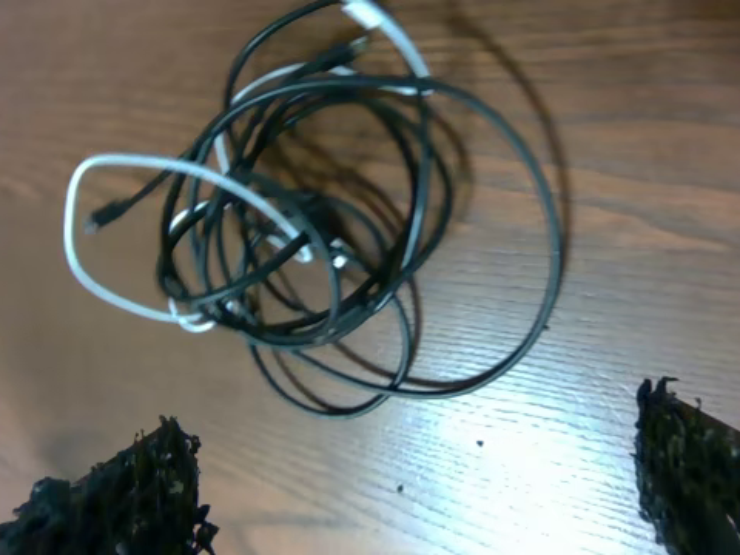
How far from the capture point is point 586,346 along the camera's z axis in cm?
22.4

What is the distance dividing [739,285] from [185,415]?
336 mm

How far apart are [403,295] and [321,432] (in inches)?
4.07

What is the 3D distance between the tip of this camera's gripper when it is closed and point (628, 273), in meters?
0.162

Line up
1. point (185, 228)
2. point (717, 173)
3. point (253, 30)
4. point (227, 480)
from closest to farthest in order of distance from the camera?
1. point (717, 173)
2. point (253, 30)
3. point (185, 228)
4. point (227, 480)

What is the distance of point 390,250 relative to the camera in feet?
0.862

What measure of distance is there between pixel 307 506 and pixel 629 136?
0.276 m

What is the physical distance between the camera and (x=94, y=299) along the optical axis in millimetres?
388

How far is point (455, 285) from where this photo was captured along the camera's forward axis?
250 millimetres

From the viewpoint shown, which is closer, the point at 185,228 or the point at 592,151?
the point at 592,151

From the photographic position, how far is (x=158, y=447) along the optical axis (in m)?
0.087

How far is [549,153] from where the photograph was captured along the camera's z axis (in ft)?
0.721

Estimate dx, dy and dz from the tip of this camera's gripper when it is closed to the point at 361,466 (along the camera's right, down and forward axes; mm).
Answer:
(-10, 76, 198)

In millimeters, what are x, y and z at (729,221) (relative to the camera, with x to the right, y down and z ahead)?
(144, -23, 191)

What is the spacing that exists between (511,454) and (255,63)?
25.5 centimetres

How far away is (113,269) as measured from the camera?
372 millimetres

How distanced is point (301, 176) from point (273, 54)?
0.070 m

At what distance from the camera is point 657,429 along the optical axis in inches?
3.18

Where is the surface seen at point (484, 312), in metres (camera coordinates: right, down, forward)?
(0.057, 0.017, 0.244)

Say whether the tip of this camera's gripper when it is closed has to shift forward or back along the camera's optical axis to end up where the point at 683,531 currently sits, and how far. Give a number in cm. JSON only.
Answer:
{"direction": "back", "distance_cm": 2.4}

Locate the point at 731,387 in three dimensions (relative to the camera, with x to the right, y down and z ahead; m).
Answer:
(0.150, 0.046, 0.198)

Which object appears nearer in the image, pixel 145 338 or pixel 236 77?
pixel 236 77

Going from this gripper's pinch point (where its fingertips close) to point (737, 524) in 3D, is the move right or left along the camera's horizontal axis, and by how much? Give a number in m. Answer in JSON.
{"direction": "right", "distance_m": 0.042}

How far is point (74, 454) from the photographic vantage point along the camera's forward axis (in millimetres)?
430

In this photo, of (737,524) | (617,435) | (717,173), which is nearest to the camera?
(737,524)

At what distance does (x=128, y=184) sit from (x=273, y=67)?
0.142 m

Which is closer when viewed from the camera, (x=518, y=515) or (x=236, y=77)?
(x=518, y=515)
